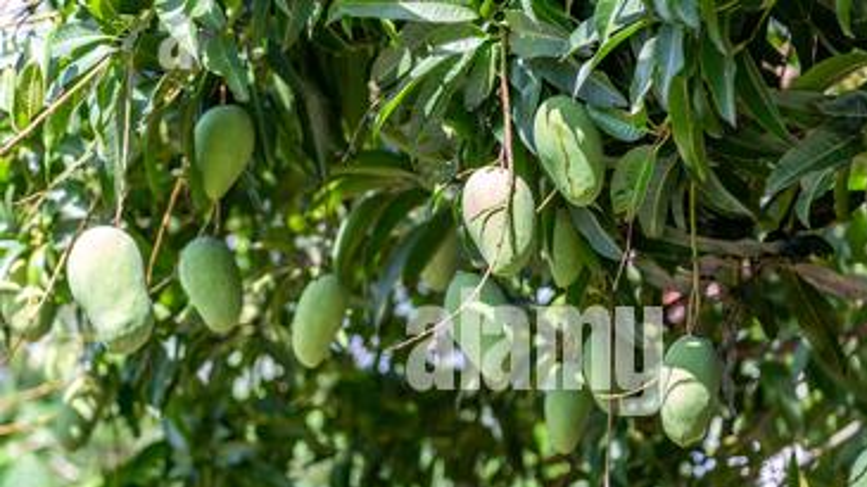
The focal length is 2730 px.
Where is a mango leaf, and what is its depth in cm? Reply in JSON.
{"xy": [813, 157], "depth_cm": 267.0}
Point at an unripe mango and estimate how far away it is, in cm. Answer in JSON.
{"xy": [110, 288], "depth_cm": 268.6}
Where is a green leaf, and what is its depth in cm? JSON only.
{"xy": [687, 129], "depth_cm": 258.7}
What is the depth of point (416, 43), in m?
2.686
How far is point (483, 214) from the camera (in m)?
2.607
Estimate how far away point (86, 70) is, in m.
2.795
